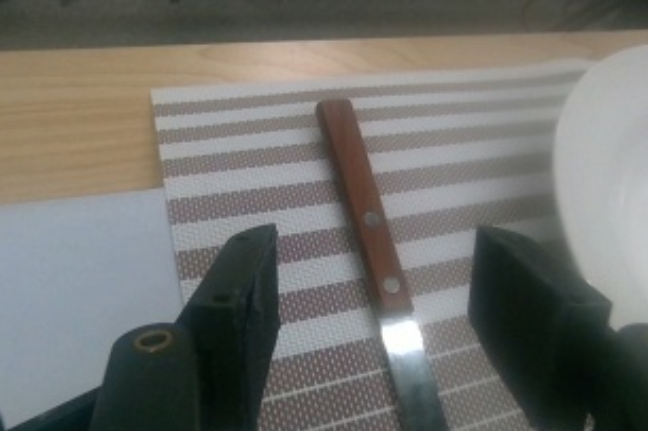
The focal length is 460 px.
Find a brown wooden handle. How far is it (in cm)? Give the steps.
Position in the image: (387, 283)
Edges: (349, 212), (381, 202)
Span in the image = √((381 − 349)² + (212 − 202)²) = 34 px
Real span ≈ 1.4 cm
Depth = focal length × real span / span in the image = 460 × 1.4 / 34 = 18.9 cm
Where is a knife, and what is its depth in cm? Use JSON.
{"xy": [370, 226], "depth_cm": 17.7}
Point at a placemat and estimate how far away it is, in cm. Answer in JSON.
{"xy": [455, 126], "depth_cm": 22.4}
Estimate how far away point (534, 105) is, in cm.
24.4
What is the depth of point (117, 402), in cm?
5.9
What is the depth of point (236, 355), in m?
0.077
